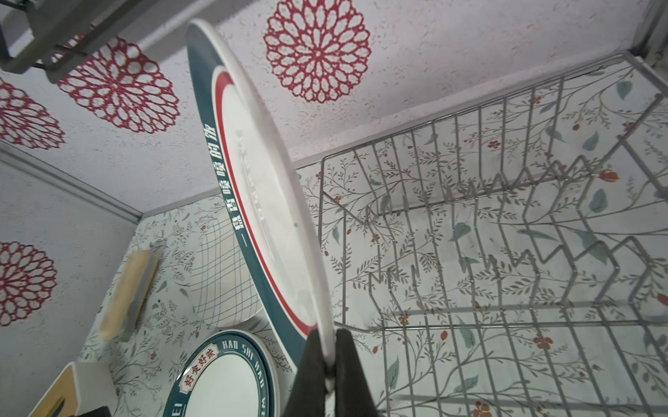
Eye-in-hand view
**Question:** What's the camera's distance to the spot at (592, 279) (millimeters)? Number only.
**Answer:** 266

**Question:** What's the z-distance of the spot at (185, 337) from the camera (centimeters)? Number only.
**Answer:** 46.4

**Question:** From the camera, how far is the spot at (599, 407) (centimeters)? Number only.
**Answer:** 22.7

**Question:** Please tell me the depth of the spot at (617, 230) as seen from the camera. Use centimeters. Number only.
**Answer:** 27.6

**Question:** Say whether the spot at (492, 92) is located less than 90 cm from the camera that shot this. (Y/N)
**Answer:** Y

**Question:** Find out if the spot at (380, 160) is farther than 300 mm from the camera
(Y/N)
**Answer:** Y

